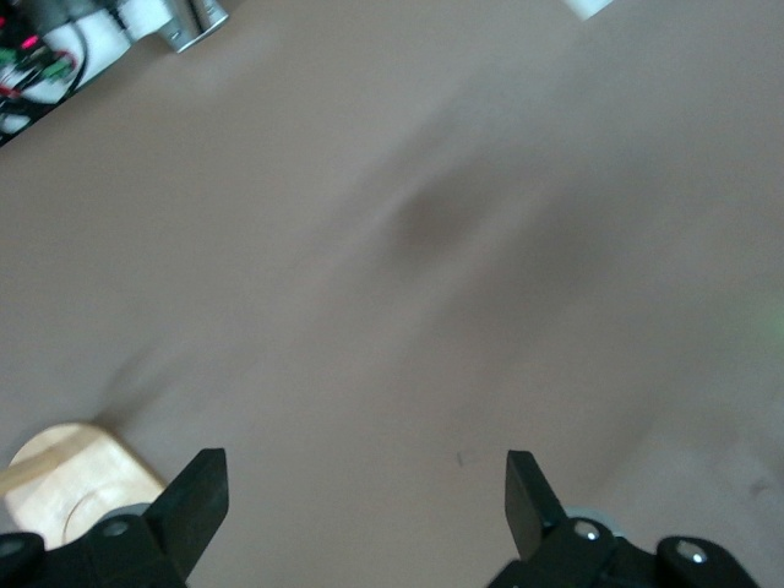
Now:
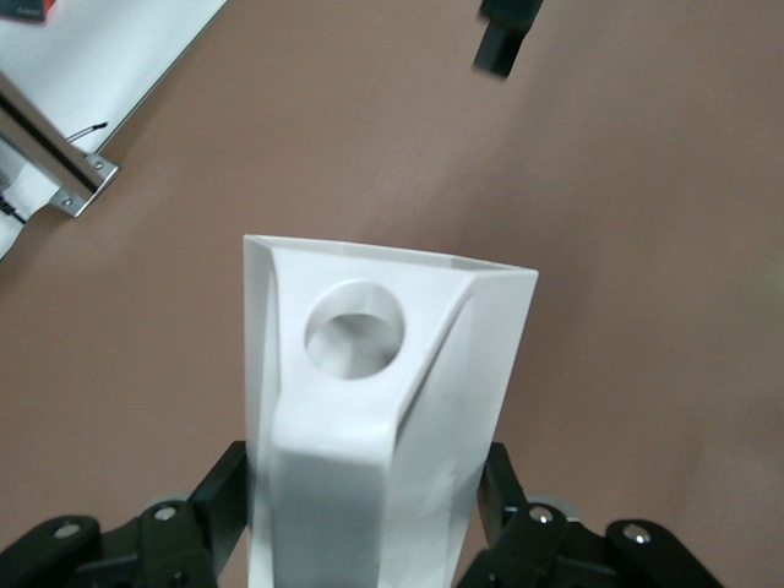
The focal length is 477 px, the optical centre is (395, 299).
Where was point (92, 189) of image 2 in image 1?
[200, 29]
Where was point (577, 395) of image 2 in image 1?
[563, 349]
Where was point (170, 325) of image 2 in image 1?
[237, 176]
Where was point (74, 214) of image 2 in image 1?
[176, 50]
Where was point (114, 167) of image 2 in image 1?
[224, 15]
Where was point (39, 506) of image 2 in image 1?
[94, 291]
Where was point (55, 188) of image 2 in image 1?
[168, 17]
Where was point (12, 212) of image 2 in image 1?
[124, 29]
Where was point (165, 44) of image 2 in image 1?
out of view
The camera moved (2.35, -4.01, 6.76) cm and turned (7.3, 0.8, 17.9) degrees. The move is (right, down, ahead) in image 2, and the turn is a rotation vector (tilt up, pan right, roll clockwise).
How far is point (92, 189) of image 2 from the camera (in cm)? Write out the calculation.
In image 1: (200, 29)
Lens distortion: small
Without the rotation = (200, 29) rotated by (-7.3, -0.8, -17.9) degrees = (141, 171)
Shift in x = 141 − 92 = 49 px
Pixels from centre = 141 − 395 = -254 px
Depth = (focal length × move right − pixels from centre × move ahead) ÷ shift = (477 × 2.35 − (-254) × 6.76) ÷ 49 = (1120.95 − (-1717.04)) ÷ 49 = 2837.99 ÷ 49 = 57.9 cm
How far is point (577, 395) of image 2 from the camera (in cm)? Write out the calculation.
In image 1: (563, 349)
Lens distortion: small
Without the rotation = (563, 349) rotated by (-7.3, -0.8, -17.9) degrees = (575, 356)
Shift in y = 356 − 395 = -39 px
Pixels from centre = 356 − 299 = 57 px
Depth = (focal length × move down − pixels from centre × move ahead) ÷ shift = (477 × (-4.01) − 57 × 6.76) ÷ (-39) = (-1912.77 − 385.32) ÷ (-39) = -2298.09 ÷ (-39) = 58.9 cm
